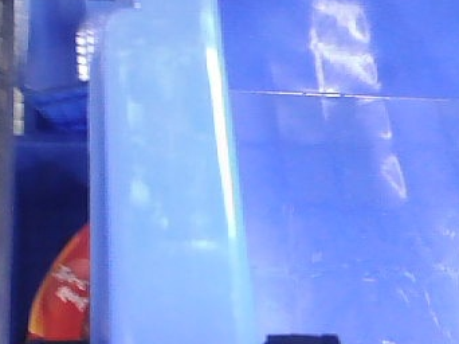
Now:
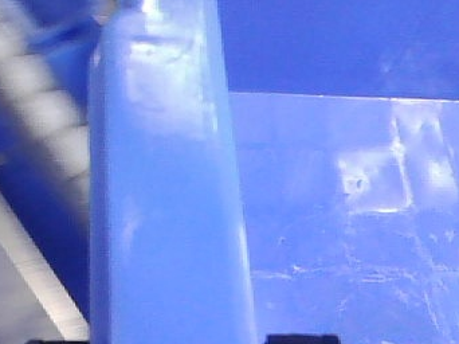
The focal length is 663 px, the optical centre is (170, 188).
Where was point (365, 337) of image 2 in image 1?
[366, 337]
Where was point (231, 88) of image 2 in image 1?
[230, 86]
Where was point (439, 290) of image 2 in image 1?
[440, 289]
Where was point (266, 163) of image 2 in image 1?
[265, 161]
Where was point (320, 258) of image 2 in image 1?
[320, 257]
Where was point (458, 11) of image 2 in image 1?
out of view
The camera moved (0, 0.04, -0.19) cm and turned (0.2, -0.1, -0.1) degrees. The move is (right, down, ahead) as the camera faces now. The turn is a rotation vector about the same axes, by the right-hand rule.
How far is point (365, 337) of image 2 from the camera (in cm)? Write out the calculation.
In image 1: (366, 337)
Lens distortion: small
Corrected for the turn = (366, 337) rotated by (-0.2, 0.1, 0.1) degrees = (367, 340)
Shift in y = 340 - 337 = 3 px, too small to triangulate
Depth ≈ 28.5 cm
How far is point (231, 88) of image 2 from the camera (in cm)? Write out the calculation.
In image 1: (230, 86)
Lens distortion: small
Corrected for the turn = (230, 86) rotated by (-0.2, 0.1, 0.1) degrees = (231, 88)
Shift in x = 231 - 231 = 0 px, too small to triangulate
Depth ≈ 32.5 cm
